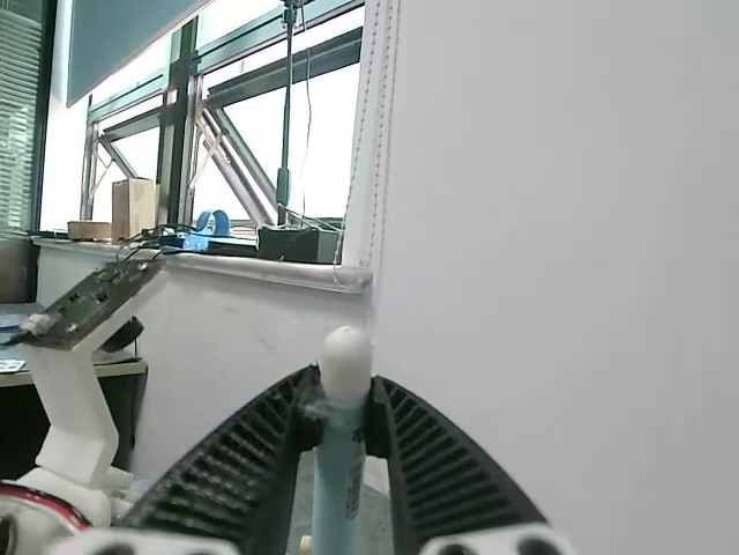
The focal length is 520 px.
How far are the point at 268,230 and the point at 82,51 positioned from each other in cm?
123.6

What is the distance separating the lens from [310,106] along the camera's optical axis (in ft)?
3.644

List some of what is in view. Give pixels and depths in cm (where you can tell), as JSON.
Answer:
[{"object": "small box", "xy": [132, 208], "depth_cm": 145.3}, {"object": "metal-framed window", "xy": [265, 126]}, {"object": "sill", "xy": [265, 268], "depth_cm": 81.5}, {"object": "pale blue pen", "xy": [342, 463], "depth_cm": 12.3}]

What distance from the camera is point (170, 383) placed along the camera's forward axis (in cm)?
109.8

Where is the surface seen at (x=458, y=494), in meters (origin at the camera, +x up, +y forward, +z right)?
(-0.036, 0.087, 0.013)

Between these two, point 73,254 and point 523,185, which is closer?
point 523,185

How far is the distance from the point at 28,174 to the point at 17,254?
31.3cm

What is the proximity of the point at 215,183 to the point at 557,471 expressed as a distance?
4.010 ft

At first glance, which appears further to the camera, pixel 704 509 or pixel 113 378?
pixel 113 378

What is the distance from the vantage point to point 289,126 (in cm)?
114.1

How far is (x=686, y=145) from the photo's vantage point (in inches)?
16.61

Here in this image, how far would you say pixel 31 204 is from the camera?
202.7 cm

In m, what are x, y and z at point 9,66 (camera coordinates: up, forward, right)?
(0.784, 1.914, -1.373)

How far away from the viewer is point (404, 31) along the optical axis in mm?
660

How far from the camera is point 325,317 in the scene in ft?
2.423

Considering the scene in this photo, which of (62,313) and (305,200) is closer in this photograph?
(62,313)

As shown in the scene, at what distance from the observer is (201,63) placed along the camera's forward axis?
1471 mm

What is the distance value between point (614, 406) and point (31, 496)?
1.403 ft
